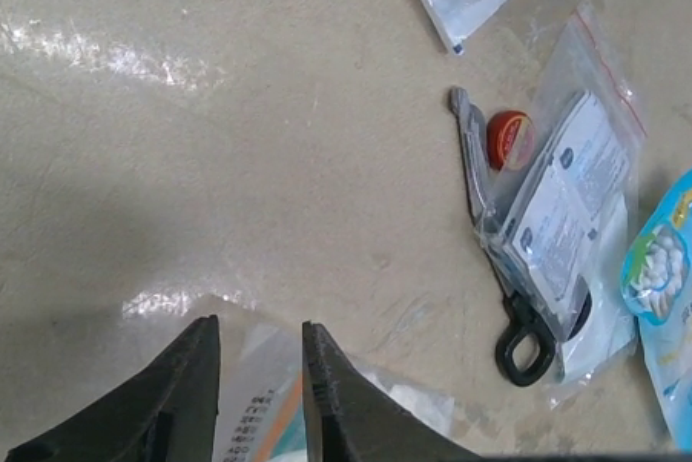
Q: Which way is the blue packet from the gripper, left or right?
A: right
Q: I need the approach-axis distance from the fingertips to the blue packet. [cm] No need to be exact.
A: 11 cm
